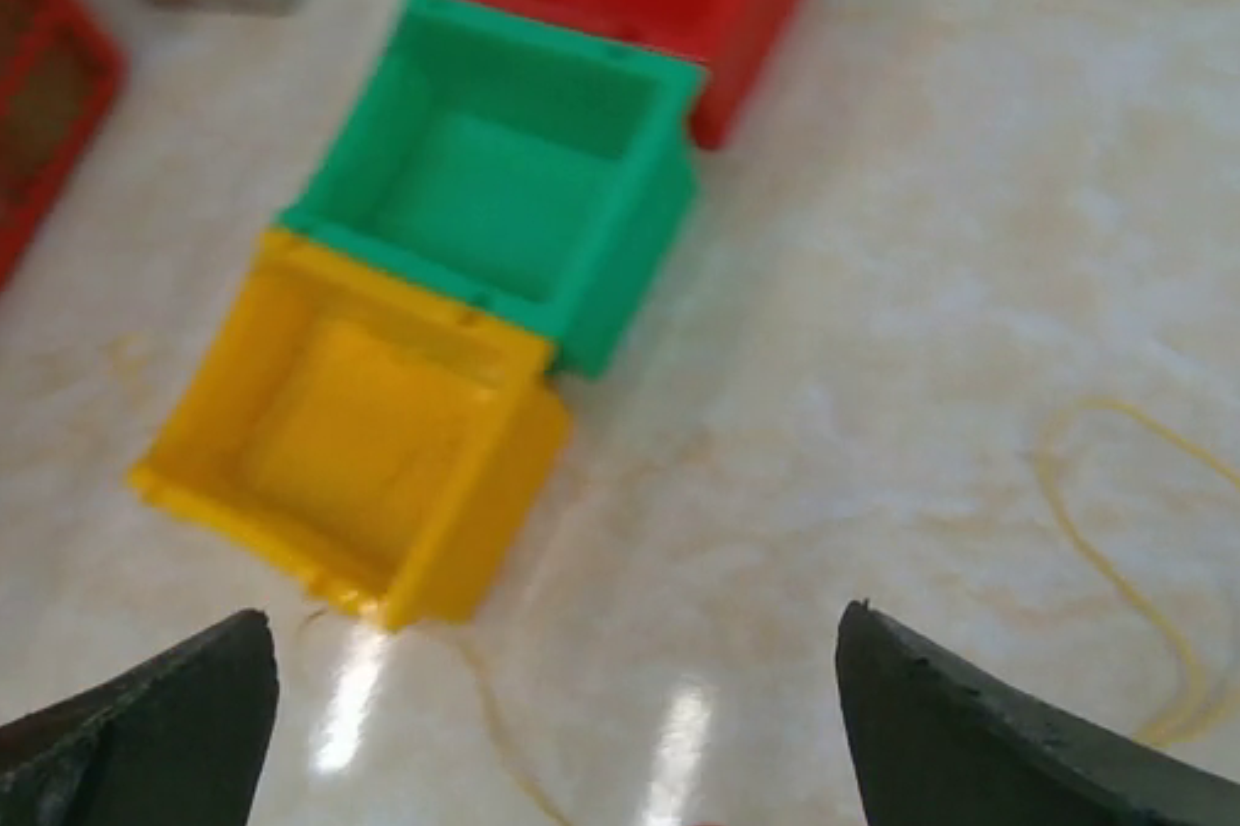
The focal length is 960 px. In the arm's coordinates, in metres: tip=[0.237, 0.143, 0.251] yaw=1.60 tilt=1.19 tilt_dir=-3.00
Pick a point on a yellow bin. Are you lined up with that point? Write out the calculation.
Yellow bin: at (368, 427)
Going straight down, the gripper lands at: (730, 728)
Offset right in the picture ≈ -0.161 m
Offset up in the picture ≈ 0.138 m
Picture right, in the arm's axes = (cos(yaw), sin(yaw)) = (cos(1.60), sin(1.60)) = (-0.029, 1.000)
Picture up, in the arm's axes = (-sin(yaw), cos(yaw)) = (-1.000, -0.029)
Move = offset right × picture right + offset up × picture up = -0.161 × (-0.029, 1.000) + 0.138 × (-1.000, -0.029) = (-0.133, -0.165) m
New position = tip + move = (0.237, 0.143) + (-0.133, -0.165) = (0.104, -0.022) m
Distance to move = √((-0.133)² + (-0.165)²) = 0.212 m
Lined up (within 0.02 m)? 0.212 ≥ 0.02, so no
